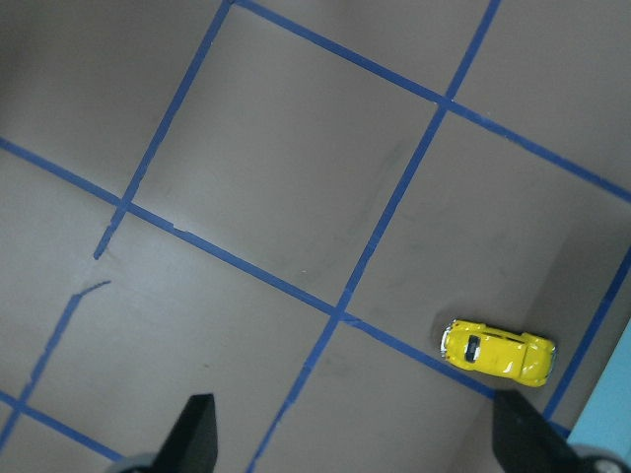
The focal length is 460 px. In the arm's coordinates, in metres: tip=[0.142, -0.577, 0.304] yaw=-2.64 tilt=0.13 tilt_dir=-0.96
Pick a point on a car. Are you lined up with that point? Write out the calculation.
Car: pixel (474, 347)
Going straight down, the gripper lands at: (335, 304)
Error right in the picture ≈ 0.133 m
Error up in the picture ≈ -0.040 m
Picture right, in the arm's axes = (cos(yaw), sin(yaw)) = (cos(-2.64), sin(-2.64)) = (-0.877, -0.481)
Picture up, in the arm's axes = (-sin(yaw), cos(yaw)) = (0.481, -0.877)
Move = error right × picture right + error up × picture up = 0.133 × (-0.877, -0.481) + (-0.040) × (0.481, -0.877) = (-0.136, -0.029) m
New position = tip + move = (0.142, -0.577) + (-0.136, -0.029) = (0.006, -0.606) m
Distance to move = √((-0.136)² + (-0.029)²) = 0.139 m
Lined up (within 0.02 m)? 0.139 ≥ 0.02, so no
